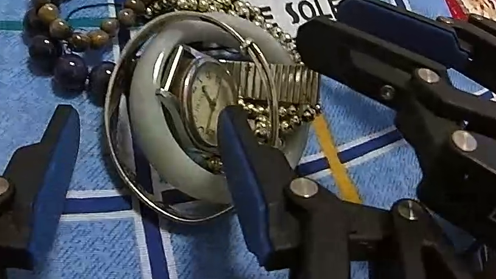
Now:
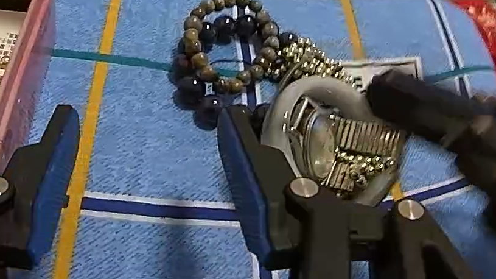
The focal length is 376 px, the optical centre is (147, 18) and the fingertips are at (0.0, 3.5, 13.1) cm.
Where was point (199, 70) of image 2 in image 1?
[50, 25]
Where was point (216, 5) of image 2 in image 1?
out of view
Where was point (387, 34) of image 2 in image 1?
out of view
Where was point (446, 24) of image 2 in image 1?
out of view
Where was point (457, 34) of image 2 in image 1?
out of view
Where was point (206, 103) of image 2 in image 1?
[62, 65]
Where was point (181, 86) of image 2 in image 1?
[33, 47]
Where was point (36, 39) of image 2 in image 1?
out of view
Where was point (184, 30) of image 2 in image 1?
out of view
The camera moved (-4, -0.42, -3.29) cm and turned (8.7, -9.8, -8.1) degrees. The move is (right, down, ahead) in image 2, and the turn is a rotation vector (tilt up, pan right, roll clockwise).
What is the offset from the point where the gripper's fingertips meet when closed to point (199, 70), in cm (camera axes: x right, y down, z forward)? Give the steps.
Match in image 1: (50, 25)
Lens distortion: small
Corrected for the turn = (50, 25) rotated by (-8.7, 9.8, 8.1) degrees = (111, 73)
Disparity in x = 111 - 199 = -88 px
Pixels from centre = 111 - 147 = -36 px
Depth = (focal length · move right - pixels from centre · move ahead) / disparity = (376 · (-4) - (-36) · (-3.29)) / (-88) = (-1504 - 118.44) / (-88) = -1622.44 / (-88) = 18.4 cm
Right of the camera = (x - centre x) · depth / focal length = (199 - 147) · 18.4 / 376 = 2.5 cm
Down from the camera = (y - centre y) · depth / focal length = (70 - 18) · 18.4 / 376 = 2.5 cm
From the fingertips = (right, down, depth) - fingertips = (2.5, 2.5, 18.4) - (0.0, 3.5, 13.1) = (2.5, -1.0, 5.3) cm
Between the fingers? no
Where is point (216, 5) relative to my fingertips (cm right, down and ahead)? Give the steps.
Match in image 1: out of view, so can't triangulate
Depth ≈ 20.8 cm
Right of the camera = (x - centre x) · depth / focal length = (216 - 147) · 20.8 / 376 = 3.8 cm
Down from the camera = (y - centre y) · depth / focal length = (5 - 18) · 20.8 / 376 = -0.7 cm
From the fingertips = (right, down, depth) - fingertips = (3.8, -0.7, 20.8) - (0.0, 3.5, 13.1) = (3.8, -4.2, 7.7) cm
Between the fingers? no
